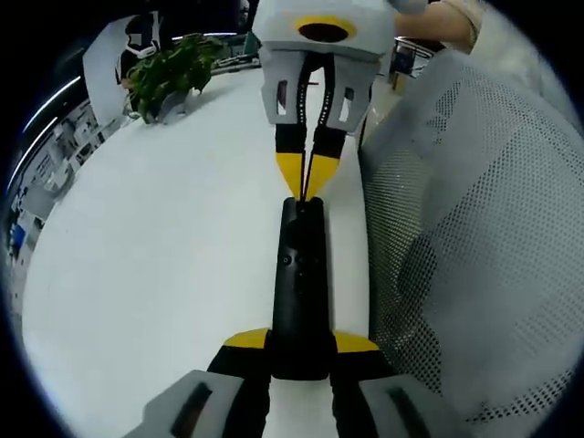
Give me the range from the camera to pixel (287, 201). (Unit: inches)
6.5 in.
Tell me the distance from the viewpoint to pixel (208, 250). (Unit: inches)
6.3 in.
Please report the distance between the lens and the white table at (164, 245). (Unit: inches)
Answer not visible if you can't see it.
6.3 in.
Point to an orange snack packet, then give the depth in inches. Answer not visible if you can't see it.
not visible
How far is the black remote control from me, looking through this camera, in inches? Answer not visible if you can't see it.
4.8 in.
